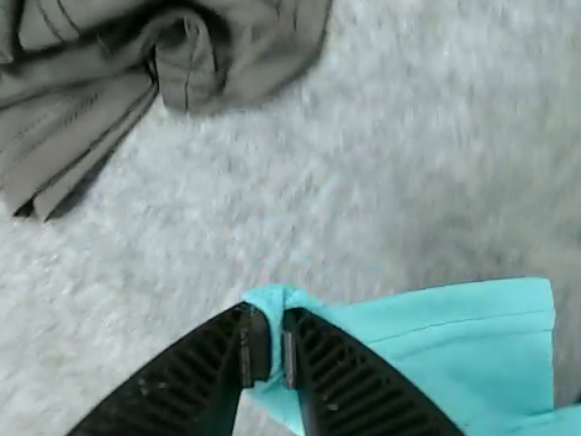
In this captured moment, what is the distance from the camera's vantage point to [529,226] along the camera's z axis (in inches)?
8.46

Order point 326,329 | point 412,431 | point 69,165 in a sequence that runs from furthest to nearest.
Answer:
1. point 69,165
2. point 326,329
3. point 412,431

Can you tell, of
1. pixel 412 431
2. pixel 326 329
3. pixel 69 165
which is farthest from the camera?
pixel 69 165

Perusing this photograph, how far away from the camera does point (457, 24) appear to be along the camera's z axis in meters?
0.21

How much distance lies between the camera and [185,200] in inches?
8.48

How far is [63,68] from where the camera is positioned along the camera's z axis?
0.20 meters

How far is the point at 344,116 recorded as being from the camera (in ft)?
0.69

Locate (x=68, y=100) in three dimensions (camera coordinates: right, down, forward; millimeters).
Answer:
(-82, -43, 207)

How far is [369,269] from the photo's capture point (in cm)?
21.8

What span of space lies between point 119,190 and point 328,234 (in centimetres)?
8.2

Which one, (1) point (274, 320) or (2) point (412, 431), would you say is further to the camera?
(1) point (274, 320)

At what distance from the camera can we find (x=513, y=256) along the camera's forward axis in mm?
217

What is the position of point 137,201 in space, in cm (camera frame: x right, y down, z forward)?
(-5.9, -0.6, 21.6)

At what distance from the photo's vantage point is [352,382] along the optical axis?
10.1 centimetres

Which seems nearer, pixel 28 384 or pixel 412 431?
pixel 412 431

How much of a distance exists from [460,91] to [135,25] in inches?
4.81

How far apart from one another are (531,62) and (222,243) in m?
0.13

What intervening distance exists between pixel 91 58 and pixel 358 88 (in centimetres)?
9.8

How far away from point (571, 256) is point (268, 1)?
150 mm

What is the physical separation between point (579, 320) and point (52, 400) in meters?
0.21

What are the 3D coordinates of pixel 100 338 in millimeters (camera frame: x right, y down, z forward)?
(-76, 48, 224)

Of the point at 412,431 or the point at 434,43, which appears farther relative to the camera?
the point at 434,43

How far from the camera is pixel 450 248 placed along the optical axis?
21.7cm
